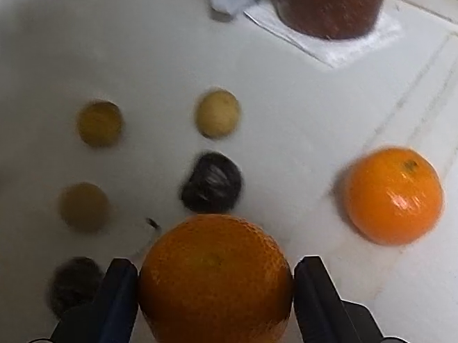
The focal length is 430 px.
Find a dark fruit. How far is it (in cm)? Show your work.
Position in the image: (214, 187)
Opposite edges: (191, 174), (237, 199)
Size in the image = √((237 - 191)² + (199 - 174)²) = 52 px
Real size ≈ 2.5 cm
Distance = focal length × real size / size in the image = 430 × 2.5 / 52 = 20.7 cm
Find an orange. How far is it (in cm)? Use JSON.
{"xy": [214, 280], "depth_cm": 10.8}
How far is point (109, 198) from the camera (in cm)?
21.8
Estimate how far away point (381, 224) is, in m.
0.179
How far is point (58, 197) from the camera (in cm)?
21.8
